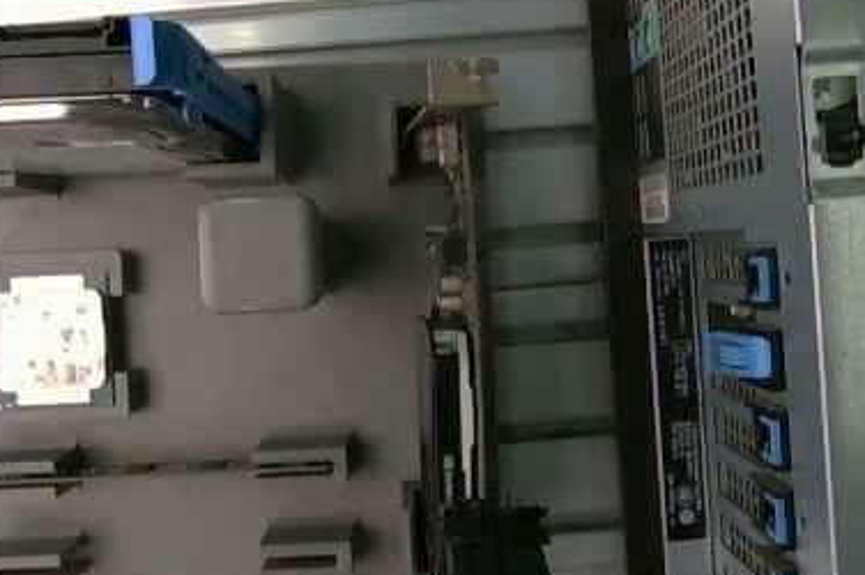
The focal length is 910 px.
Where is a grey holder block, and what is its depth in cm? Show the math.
Position in the image: (297, 548)
Edge pixels: (261, 551), (355, 547)
Size in pixels = sqrt((355 - 261)^2 + (551 - 547)^2) = 94 px
Physical size: about 3.7 cm
Distance = focal length * physical size / size in pixels = 910 * 3.7 / 94 = 35.8 cm
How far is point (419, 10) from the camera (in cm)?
36.7
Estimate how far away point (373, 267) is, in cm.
36.5
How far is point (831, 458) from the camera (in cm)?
20.2
